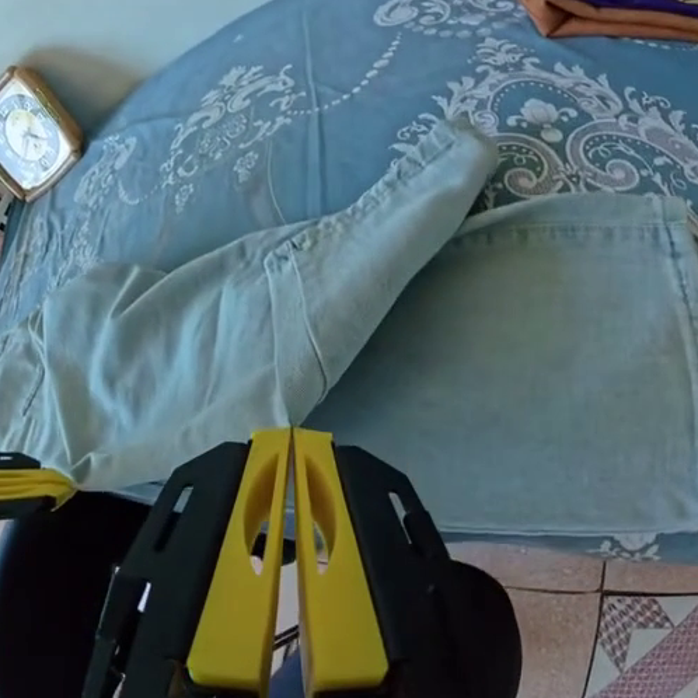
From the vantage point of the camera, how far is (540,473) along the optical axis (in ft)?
1.110

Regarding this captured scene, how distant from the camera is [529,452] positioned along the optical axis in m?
0.349

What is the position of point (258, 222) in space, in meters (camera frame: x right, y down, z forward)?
(-0.147, -0.220, 0.654)

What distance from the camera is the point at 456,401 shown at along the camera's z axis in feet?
1.298

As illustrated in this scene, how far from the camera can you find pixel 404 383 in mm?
426

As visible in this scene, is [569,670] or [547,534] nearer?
[547,534]

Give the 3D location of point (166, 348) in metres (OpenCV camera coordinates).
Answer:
(-0.298, -0.011, 0.607)

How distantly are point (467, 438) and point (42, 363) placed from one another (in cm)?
100.5

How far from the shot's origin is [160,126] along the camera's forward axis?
3.416 feet

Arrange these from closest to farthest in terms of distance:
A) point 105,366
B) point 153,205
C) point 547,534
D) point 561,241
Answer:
point 547,534
point 561,241
point 105,366
point 153,205

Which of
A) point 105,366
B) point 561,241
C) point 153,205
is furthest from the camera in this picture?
point 153,205

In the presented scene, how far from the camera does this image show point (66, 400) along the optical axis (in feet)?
2.236

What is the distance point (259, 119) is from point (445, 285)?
2.040 ft

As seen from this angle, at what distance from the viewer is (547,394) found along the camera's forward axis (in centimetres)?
35.9

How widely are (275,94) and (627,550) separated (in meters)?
1.007

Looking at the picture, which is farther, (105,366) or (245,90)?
(245,90)

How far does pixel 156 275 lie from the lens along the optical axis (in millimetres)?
699

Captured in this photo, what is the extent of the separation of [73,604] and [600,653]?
138.4 cm

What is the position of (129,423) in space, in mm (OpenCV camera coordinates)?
(-364, 112, 579)

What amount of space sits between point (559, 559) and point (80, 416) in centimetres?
130.1

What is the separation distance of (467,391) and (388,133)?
0.442 meters

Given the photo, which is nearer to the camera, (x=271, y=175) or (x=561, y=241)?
(x=561, y=241)

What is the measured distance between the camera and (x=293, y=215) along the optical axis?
0.621 metres
